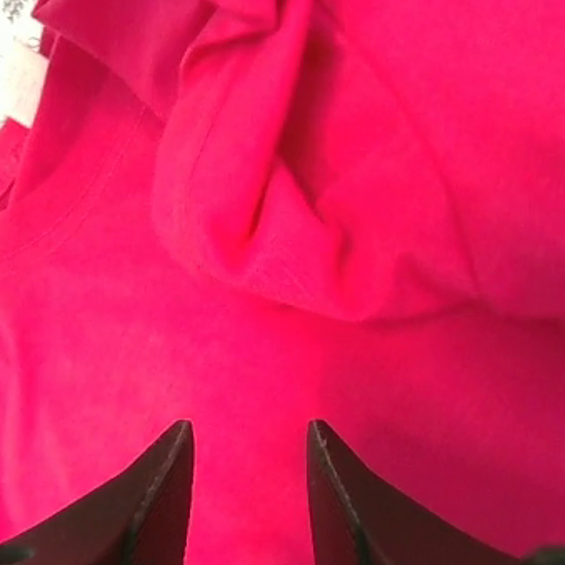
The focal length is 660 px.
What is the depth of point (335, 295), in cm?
16.1
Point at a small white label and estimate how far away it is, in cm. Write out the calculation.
Position in the image: (25, 70)
Edges: (14, 118), (31, 49)
Span in the image = √((31 - 14)² + (118 - 49)²) = 71 px
True span ≈ 2.8 cm
Depth = focal length · true span / span in the image = 660 · 2.8 / 71 = 26.0 cm
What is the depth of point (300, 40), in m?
0.16
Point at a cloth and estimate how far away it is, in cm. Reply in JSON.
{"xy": [440, 202], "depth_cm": 15.8}
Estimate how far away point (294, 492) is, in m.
0.19
